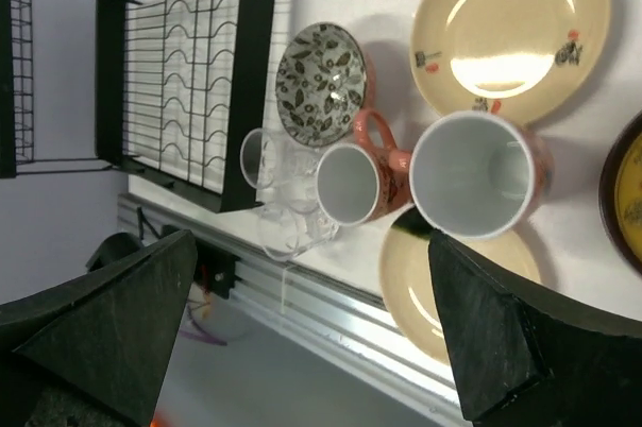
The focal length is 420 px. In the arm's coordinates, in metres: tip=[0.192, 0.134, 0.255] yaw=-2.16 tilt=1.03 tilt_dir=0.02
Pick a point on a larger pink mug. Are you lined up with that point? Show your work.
Larger pink mug: at (473, 173)
Where the gripper would land, going straight down: (538, 189)
Gap right in the image ≈ -0.039 m
Gap up in the image ≈ 0.013 m
Image right, in the arm's axes = (cos(yaw), sin(yaw)) = (cos(-2.16), sin(-2.16)) = (-0.556, -0.831)
Image up, in the arm's axes = (-sin(yaw), cos(yaw)) = (0.831, -0.556)
Move = gap right × image right + gap up × image up = -0.039 × (-0.556, -0.831) + 0.013 × (0.831, -0.556) = (0.032, 0.025) m
Goal = tip + move = (0.192, 0.134) + (0.032, 0.025) = (0.224, 0.159) m
Length of the move = √(0.032² + 0.025²) = 0.041 m
Lined up (within 0.02 m)? 0.041 ≥ 0.02, so no
